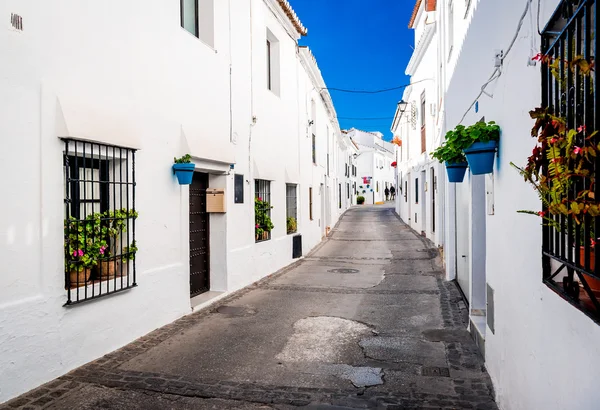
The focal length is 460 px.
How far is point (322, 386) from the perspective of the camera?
14.8 ft

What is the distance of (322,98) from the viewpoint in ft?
63.8

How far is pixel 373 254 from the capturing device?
14.3m

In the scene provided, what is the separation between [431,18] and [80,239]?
38.3 feet

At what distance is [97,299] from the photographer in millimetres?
5250

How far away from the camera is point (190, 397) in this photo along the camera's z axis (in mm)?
4293

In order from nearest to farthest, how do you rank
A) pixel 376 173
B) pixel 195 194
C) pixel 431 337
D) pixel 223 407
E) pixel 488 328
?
1. pixel 223 407
2. pixel 488 328
3. pixel 431 337
4. pixel 195 194
5. pixel 376 173

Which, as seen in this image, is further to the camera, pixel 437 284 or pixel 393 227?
pixel 393 227

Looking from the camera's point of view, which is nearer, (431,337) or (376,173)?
(431,337)

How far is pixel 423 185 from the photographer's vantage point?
1775cm

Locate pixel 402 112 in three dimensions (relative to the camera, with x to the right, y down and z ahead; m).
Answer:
(5.07, -4.58, 22.84)

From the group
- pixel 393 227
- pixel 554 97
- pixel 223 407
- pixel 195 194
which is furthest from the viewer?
pixel 393 227

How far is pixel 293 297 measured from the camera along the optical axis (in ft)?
28.0

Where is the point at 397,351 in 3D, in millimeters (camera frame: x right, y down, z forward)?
(1168, 1755, 5531)

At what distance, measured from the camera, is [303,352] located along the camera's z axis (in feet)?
18.1

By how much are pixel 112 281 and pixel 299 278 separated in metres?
5.52

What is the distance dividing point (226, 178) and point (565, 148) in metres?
7.02

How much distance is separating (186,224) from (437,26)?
7.84 meters

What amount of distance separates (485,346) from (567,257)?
9.67ft

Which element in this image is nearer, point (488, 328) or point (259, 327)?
point (488, 328)

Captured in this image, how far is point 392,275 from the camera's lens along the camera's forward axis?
10.7 meters

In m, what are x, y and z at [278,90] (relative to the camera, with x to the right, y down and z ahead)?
(-0.56, -2.97, 11.98)

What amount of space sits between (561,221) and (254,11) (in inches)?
359
